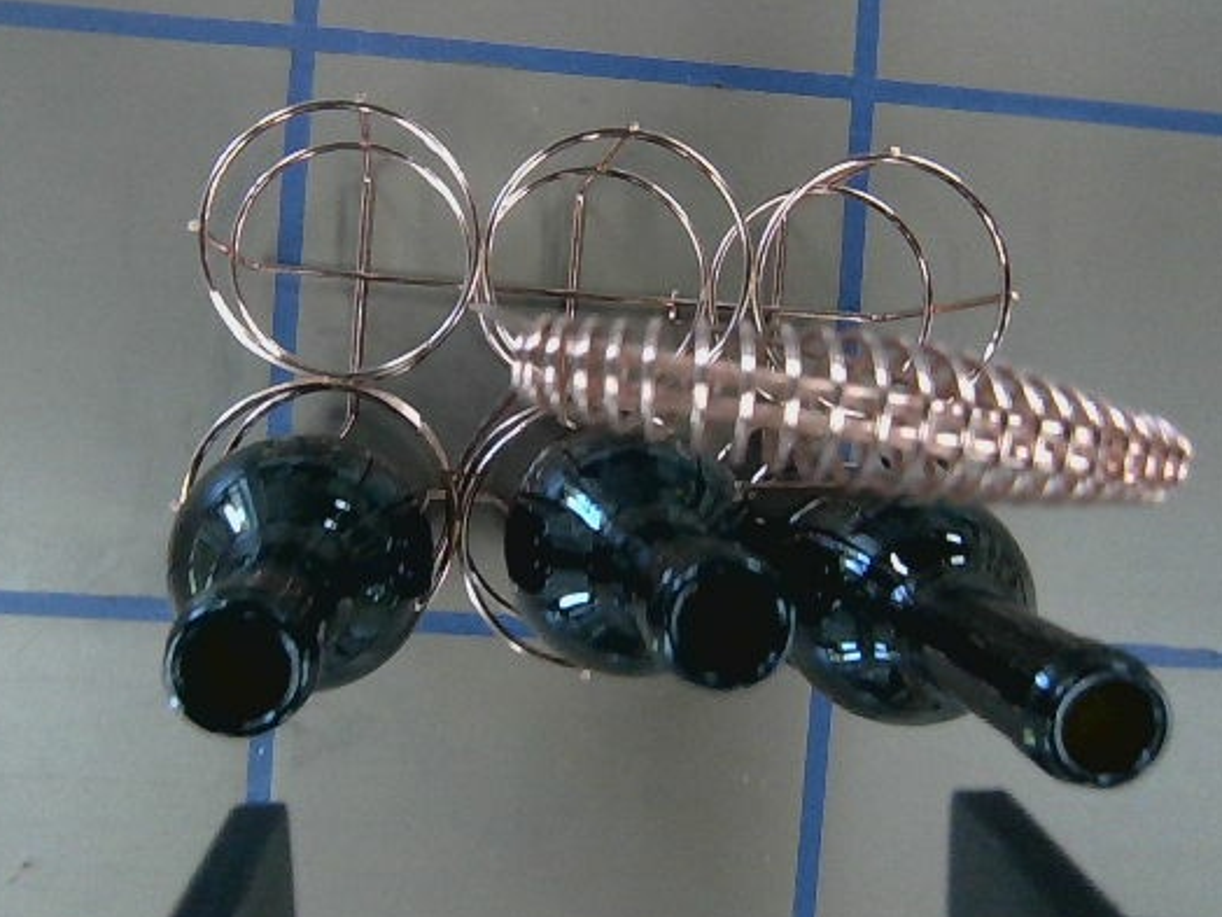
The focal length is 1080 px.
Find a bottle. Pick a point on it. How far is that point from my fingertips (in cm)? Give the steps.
Where the fingertips would meet: pixel (614, 822), depth ≈ 16.0 cm
Bottle: pixel (276, 507), depth ≈ 27.3 cm
Forward = object depth - fingertip depth = 27.3 - 16.0 = 11.3 cm
Right of the fingertips ≈ -7.8 cm
Down from the fingertips ≈ -3.7 cm
Distance = √(forward² + right² + down²) = √(11.3² + (-7.8)² + (-3.7)²) = 14.2 cm
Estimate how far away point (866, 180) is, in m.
0.461
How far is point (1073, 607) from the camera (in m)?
0.474
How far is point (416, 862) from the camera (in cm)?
45.5
